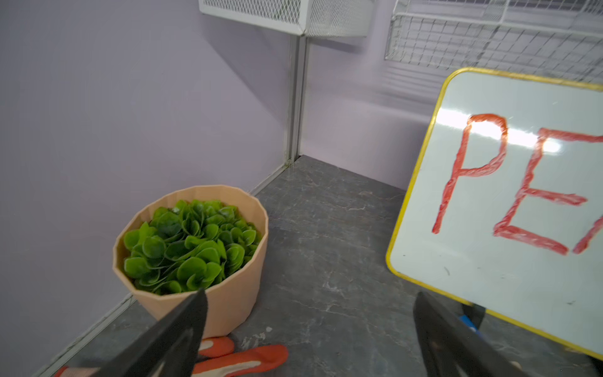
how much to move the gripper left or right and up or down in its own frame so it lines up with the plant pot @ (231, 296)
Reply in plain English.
To line the gripper up with the plant pot @ (231, 296) in its own frame, it should move 6.7 centimeters to the left and 8.4 centimeters down.
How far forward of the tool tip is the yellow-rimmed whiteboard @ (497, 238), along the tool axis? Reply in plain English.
The approach depth from the fingertips to the yellow-rimmed whiteboard is about 15.7 centimeters.
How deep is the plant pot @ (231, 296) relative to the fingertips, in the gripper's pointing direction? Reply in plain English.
The fingertips would draw level with the plant pot after a forward move of 6.8 centimeters.
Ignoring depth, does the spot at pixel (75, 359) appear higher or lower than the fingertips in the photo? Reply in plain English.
The spot at pixel (75, 359) is lower in the photo.
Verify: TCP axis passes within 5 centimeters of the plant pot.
no
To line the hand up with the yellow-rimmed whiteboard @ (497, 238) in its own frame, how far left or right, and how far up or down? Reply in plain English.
In gripper coordinates, pointing the fingers straight at the yellow-rimmed whiteboard @ (497, 238) calls for a shift of 25.5 centimeters to the right and 9.6 centimeters down.
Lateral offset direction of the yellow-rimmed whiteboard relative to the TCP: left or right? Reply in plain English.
Compared with the jaws, the yellow-rimmed whiteboard is off to the right.
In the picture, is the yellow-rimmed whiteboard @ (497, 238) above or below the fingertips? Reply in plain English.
The yellow-rimmed whiteboard @ (497, 238) appears above the fingertips in the picture.
